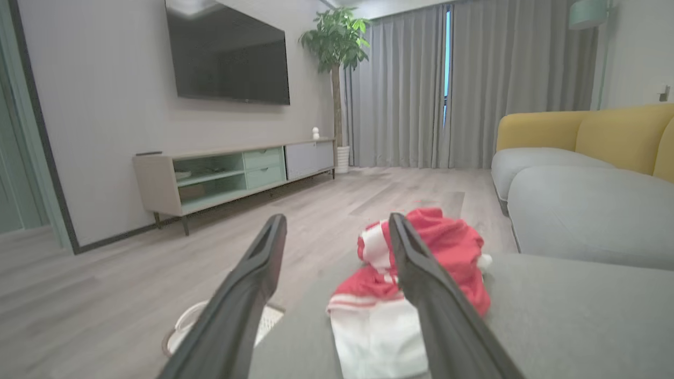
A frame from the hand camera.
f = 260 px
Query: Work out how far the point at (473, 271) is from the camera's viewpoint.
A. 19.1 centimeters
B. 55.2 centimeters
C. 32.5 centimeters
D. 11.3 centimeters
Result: C.
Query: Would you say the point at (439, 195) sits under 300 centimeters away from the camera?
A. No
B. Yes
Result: B.
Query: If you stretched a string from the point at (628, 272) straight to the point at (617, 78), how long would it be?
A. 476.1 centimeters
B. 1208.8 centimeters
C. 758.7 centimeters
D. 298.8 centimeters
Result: D.
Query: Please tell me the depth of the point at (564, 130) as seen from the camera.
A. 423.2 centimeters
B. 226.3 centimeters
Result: B.
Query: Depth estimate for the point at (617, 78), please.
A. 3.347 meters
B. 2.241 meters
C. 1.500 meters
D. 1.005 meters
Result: B.
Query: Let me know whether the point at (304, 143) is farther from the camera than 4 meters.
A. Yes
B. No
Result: B.
